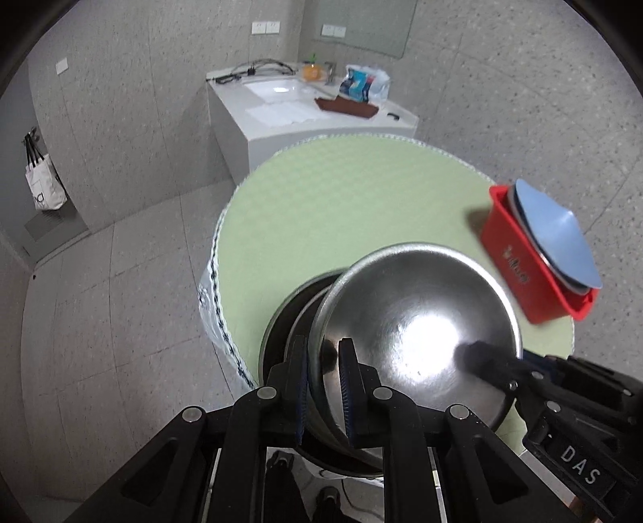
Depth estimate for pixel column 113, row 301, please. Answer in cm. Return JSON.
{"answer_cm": 107.4}
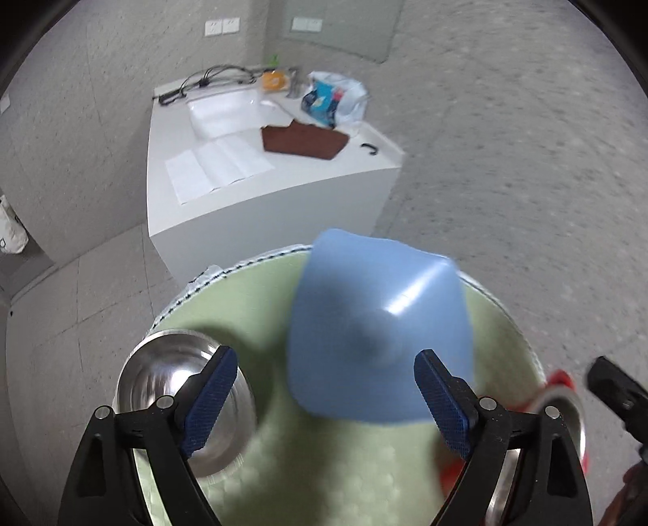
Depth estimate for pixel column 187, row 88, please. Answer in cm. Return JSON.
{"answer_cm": 76.1}
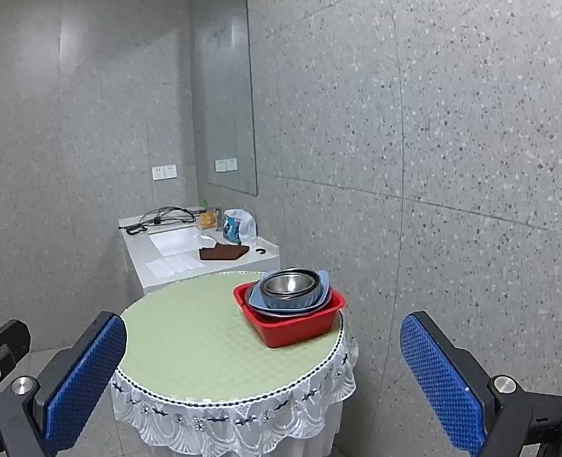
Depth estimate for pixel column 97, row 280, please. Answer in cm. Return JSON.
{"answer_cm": 200.6}
